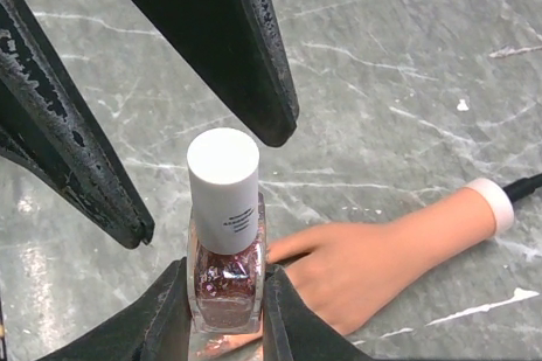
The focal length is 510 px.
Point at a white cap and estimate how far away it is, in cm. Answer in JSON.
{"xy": [222, 153], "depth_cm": 10.8}
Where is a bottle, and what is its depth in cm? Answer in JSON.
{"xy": [226, 248], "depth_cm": 12.2}
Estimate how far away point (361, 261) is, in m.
0.388
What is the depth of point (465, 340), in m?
0.408
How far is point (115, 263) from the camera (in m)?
0.417
